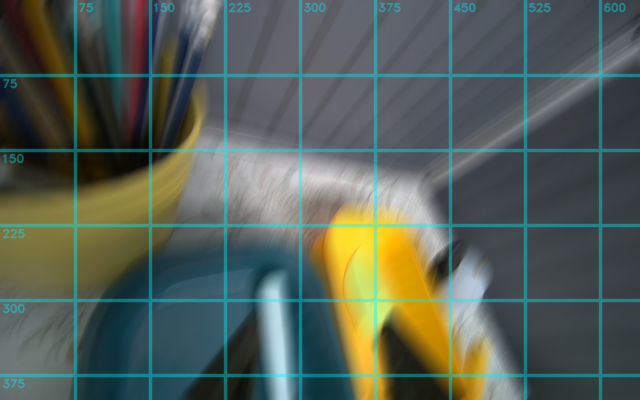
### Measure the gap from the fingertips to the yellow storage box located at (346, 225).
20.7 centimeters

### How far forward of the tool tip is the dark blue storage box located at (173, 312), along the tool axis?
6.7 centimeters

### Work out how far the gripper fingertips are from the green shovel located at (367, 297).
22.0 centimeters

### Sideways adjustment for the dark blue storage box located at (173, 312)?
12.4 centimeters to the left

